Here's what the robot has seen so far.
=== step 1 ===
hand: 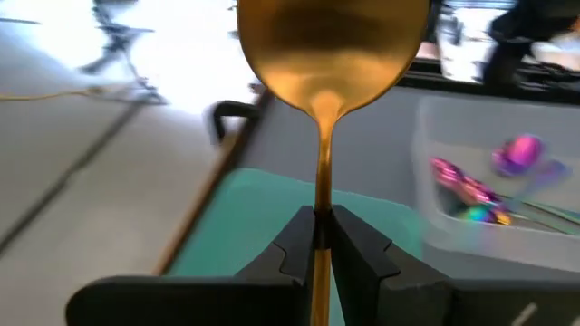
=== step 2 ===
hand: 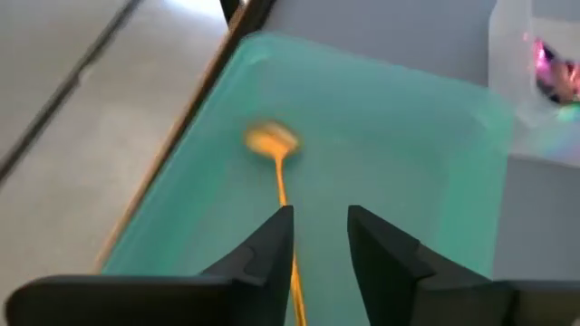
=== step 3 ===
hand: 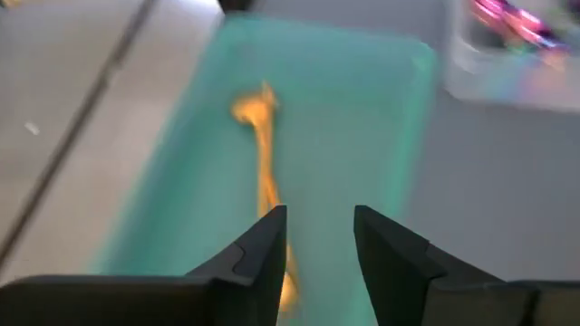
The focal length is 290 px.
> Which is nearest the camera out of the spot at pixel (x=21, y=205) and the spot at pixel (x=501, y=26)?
spot at pixel (x=501, y=26)
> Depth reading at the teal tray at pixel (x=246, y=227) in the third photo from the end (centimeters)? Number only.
31.7
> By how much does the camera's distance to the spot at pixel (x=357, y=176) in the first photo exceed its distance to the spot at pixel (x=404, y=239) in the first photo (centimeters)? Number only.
11.8
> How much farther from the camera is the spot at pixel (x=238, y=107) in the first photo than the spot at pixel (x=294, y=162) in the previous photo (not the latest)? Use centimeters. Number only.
19.2
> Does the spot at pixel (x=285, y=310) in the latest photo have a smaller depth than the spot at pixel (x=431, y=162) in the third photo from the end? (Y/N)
Y
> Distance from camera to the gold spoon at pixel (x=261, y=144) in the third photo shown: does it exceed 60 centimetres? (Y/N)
N
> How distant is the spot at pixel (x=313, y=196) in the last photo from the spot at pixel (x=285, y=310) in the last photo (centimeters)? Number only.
9.3
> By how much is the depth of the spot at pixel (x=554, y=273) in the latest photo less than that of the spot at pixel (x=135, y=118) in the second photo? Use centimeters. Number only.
105.9
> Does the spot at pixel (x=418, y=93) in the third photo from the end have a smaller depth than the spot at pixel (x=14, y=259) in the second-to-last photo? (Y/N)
Y
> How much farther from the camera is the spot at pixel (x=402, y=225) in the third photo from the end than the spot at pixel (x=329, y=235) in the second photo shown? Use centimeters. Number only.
4.4
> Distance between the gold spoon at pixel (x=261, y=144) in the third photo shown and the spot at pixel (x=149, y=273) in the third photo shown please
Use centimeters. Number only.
14.4
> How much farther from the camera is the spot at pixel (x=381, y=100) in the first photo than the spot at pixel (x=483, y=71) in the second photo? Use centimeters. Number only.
20.3
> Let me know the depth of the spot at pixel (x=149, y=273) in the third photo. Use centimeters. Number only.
23.6
